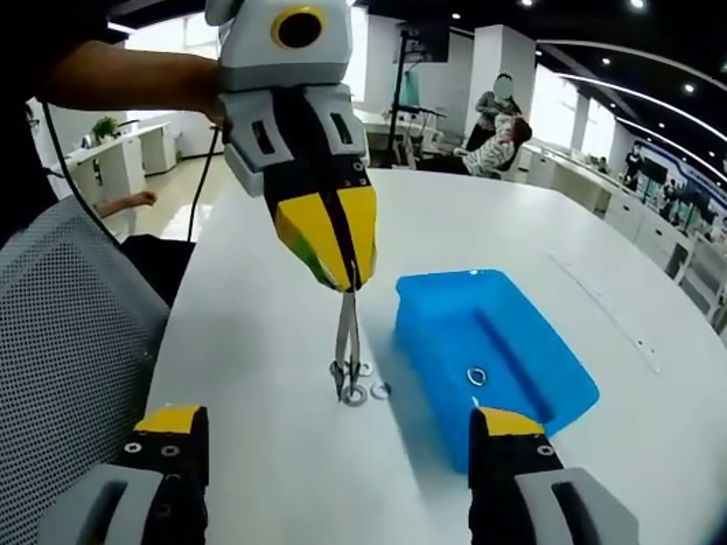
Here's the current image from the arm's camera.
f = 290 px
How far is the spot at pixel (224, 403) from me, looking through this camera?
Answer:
About 0.181 metres
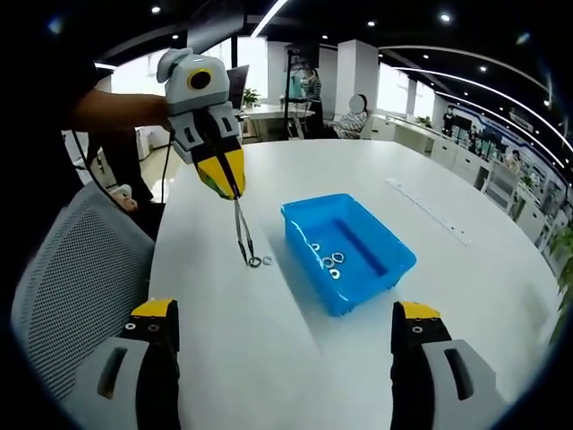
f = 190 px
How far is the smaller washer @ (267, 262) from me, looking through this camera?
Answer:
About 0.256 metres
